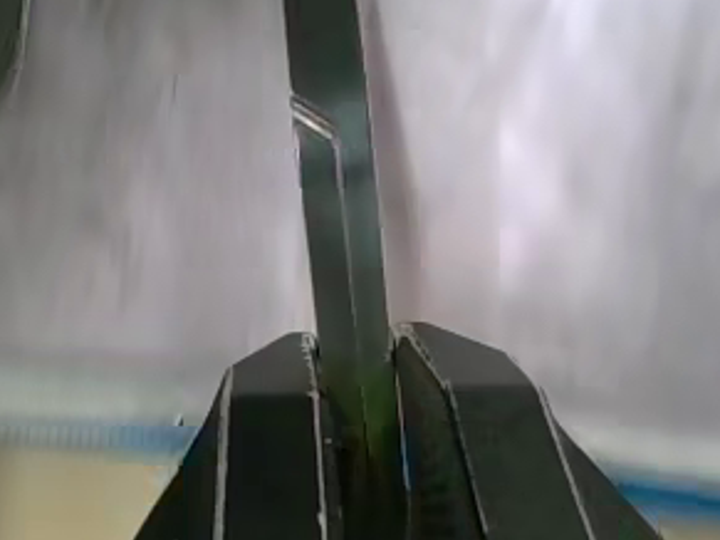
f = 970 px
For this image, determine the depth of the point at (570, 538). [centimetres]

6.7 cm

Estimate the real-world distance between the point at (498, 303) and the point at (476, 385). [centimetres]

4.3 cm

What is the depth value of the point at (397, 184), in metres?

0.123 m

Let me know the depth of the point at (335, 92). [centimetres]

12.1 cm

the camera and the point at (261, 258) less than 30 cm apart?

yes

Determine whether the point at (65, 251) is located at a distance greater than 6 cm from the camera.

yes

